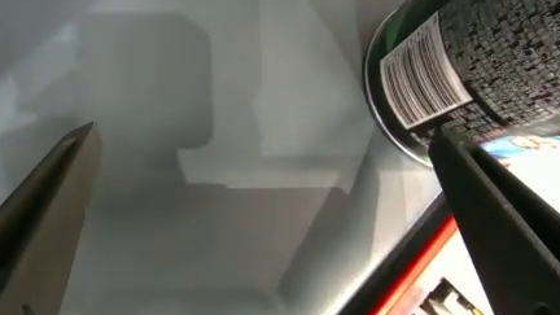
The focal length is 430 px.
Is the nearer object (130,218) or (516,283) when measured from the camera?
(516,283)

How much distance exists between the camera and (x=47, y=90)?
5.42 inches

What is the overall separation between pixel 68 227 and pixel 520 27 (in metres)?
0.112

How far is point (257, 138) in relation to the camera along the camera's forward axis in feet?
0.480

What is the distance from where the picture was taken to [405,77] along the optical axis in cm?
13.3

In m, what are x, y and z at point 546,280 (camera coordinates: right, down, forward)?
(0.050, 0.023, 0.085)

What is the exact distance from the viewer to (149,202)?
5.38 inches

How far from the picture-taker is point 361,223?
147 mm

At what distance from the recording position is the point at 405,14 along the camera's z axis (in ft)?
0.447

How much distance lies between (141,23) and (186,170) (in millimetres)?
56

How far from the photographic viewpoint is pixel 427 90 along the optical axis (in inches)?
4.97

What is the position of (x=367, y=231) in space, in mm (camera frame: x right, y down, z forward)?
(29, 25, 147)

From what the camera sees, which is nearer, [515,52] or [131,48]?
[515,52]

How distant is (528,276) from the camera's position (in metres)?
0.089

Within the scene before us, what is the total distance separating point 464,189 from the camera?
11.3cm

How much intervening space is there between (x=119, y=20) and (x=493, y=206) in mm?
130

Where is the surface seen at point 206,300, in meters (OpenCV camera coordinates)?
(-0.024, 0.046, 0.134)

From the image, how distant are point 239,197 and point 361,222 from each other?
4.2 cm

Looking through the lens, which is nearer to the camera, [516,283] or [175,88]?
[516,283]

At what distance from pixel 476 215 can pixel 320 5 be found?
9.3 centimetres

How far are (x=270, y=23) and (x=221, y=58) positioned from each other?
2.3 centimetres
